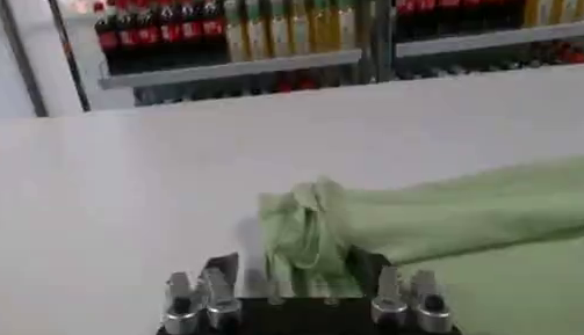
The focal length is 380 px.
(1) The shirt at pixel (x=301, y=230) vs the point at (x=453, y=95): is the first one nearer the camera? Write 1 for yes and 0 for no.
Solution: 1
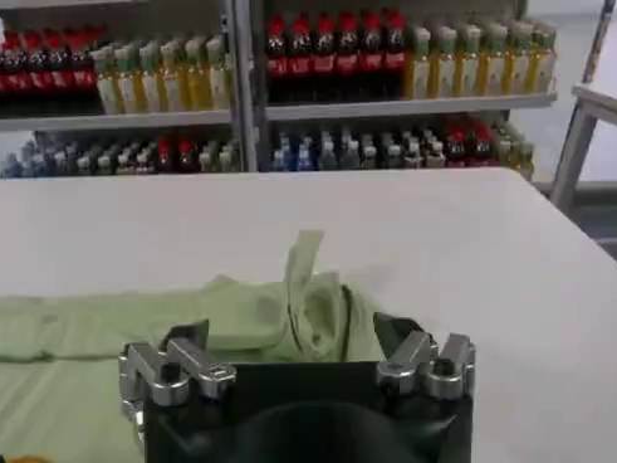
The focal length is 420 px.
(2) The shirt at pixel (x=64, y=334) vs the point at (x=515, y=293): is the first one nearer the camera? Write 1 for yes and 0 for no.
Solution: 1
